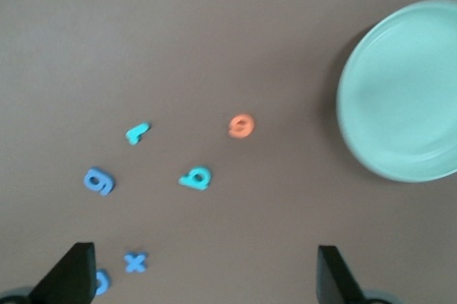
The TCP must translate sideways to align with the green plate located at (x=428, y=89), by 23.4 centimeters to the right.
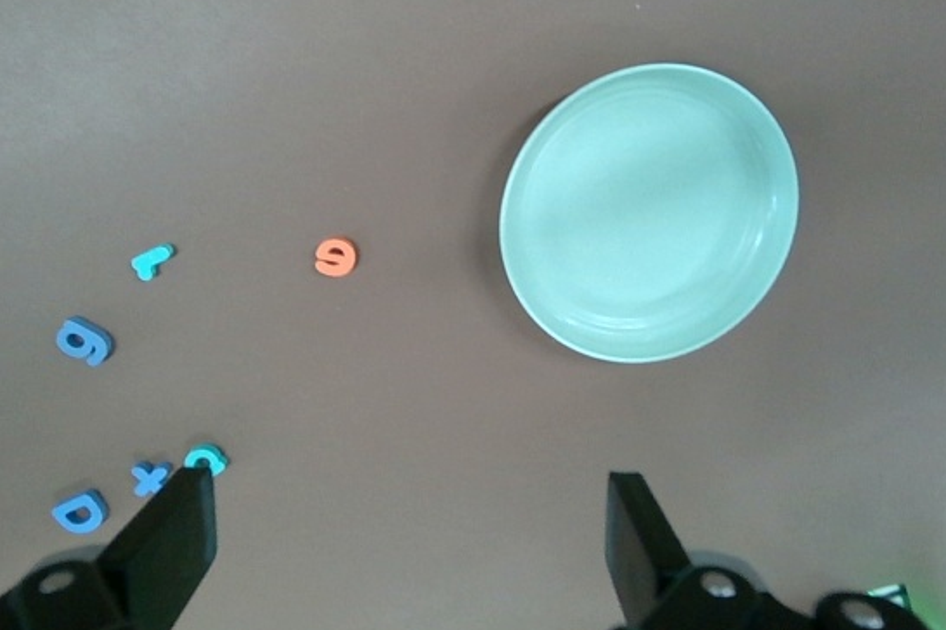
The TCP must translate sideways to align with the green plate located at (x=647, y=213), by 13.8 centimeters to the right.
